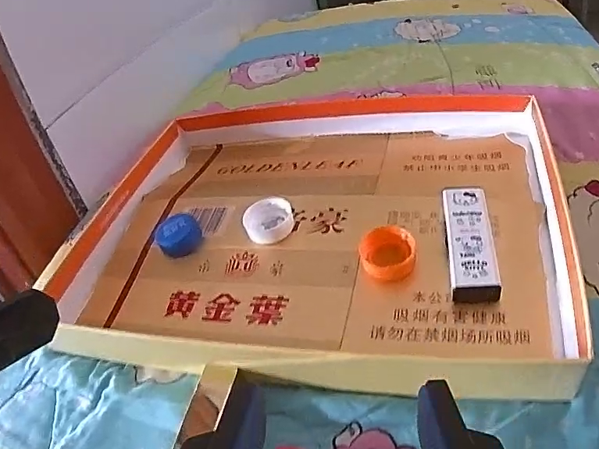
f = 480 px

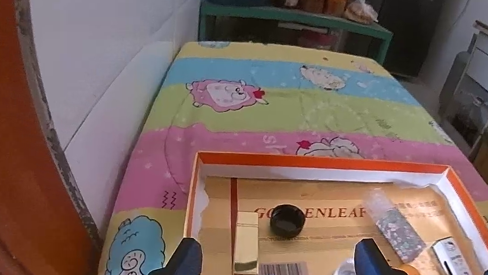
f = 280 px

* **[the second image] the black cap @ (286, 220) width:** 3.0 cm
